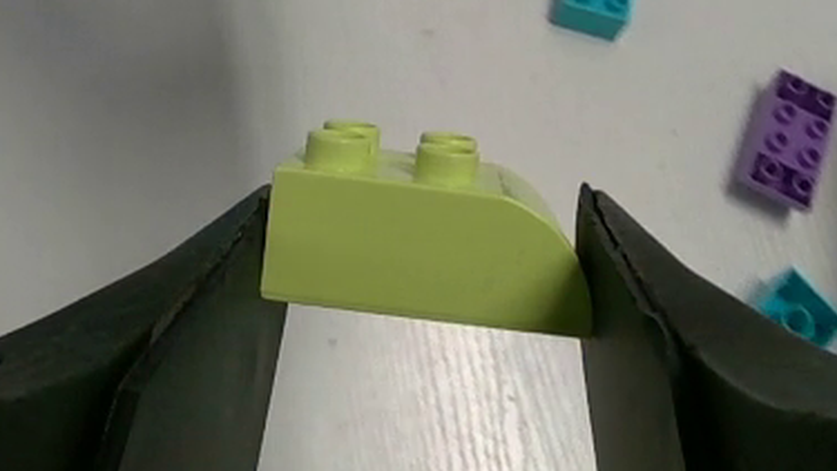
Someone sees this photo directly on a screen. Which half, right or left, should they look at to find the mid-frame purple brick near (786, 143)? right
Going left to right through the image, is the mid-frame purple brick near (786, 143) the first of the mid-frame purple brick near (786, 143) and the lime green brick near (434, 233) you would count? no
